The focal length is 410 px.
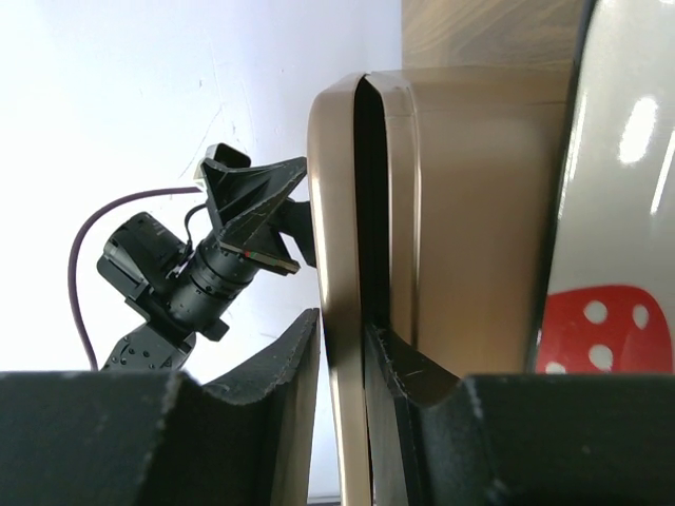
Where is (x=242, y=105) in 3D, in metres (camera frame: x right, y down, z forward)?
(-0.133, -0.199, 0.543)

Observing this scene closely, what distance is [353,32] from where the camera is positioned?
20.01 inches

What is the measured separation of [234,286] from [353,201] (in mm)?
276

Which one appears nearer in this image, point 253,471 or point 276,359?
point 253,471

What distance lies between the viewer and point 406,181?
4.42 inches

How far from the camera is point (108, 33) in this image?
50.5 centimetres

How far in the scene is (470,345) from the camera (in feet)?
0.44

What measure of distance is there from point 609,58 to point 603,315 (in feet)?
0.21

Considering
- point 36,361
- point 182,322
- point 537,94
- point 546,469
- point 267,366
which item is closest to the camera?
point 546,469

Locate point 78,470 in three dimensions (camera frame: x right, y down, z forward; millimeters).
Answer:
(-19, 15, 29)

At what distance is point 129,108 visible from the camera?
0.54 metres

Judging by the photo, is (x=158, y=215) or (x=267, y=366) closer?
(x=267, y=366)

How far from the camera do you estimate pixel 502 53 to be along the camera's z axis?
18.0 centimetres

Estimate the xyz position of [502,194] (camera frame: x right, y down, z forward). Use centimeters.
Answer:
(4.5, -1.7, 11.5)

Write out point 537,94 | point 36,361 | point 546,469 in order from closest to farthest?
point 546,469 < point 537,94 < point 36,361

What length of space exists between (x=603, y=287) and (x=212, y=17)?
545 millimetres

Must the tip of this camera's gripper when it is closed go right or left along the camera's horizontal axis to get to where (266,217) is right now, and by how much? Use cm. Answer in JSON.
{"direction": "left", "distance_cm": 5.4}

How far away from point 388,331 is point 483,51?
0.16 meters

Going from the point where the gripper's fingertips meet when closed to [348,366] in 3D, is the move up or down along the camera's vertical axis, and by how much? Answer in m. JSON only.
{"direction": "down", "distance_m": 0.019}

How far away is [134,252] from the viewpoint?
35.4cm

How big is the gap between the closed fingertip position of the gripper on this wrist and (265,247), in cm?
19.6

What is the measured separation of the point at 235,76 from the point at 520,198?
502mm

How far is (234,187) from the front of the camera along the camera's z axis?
32.0 cm

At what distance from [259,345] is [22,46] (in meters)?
0.52

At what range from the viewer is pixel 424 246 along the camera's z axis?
0.12 meters

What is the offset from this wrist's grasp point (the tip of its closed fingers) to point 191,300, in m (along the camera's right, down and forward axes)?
(-0.134, 0.023, 0.219)

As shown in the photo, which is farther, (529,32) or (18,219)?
(18,219)
